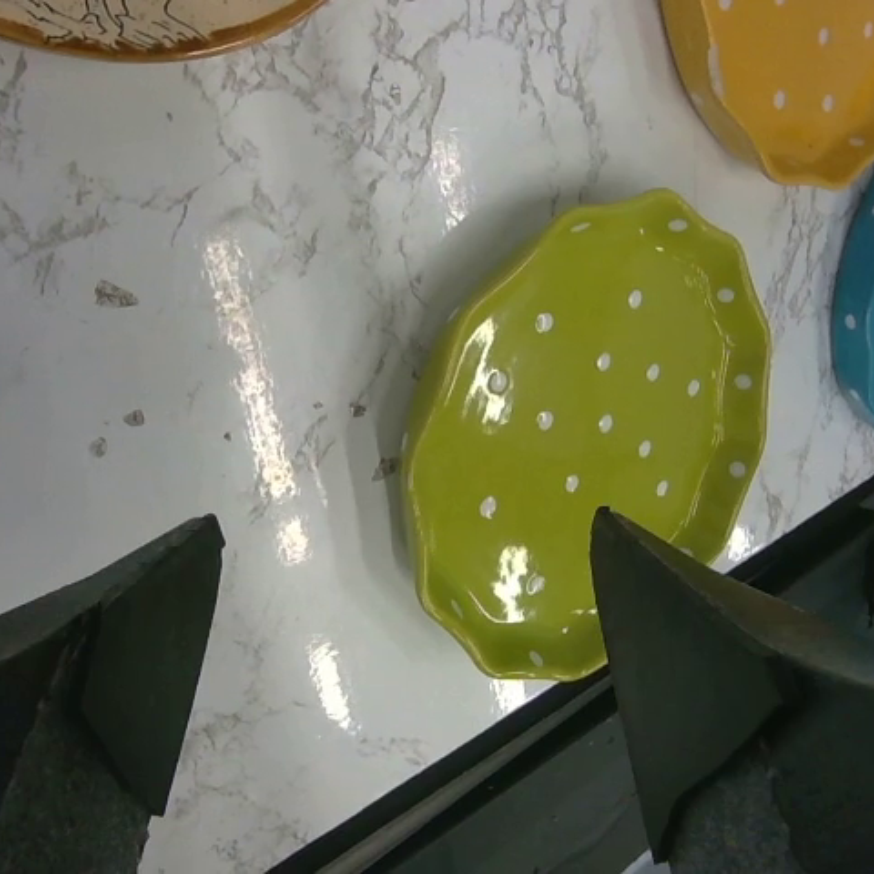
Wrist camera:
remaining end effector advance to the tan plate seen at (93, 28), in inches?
Depth-wise, along the approach, the tan plate seen at (93, 28) lies in front of the fingers by 3.2 in.
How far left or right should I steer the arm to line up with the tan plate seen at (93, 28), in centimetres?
The lateral offset of the tan plate seen at (93, 28) from the gripper fingertips is 6.5 cm to the left.
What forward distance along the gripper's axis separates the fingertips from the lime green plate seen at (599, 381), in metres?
Along where the gripper points, the separation between its tips and the lime green plate seen at (599, 381) is 0.117 m.
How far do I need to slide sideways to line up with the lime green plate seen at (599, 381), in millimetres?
The lateral move that lines the hand up with the lime green plate seen at (599, 381) is 78 mm to the right.
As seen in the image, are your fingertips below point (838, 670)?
No.
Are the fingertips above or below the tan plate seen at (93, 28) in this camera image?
In the camera image, the fingertips are below the tan plate seen at (93, 28).
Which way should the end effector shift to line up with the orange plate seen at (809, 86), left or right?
The orange plate seen at (809, 86) lies to the gripper's right.
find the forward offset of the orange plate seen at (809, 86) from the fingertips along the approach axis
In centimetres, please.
Depth-wise, along the approach, the orange plate seen at (809, 86) lies in front of the fingers by 23.3 cm.
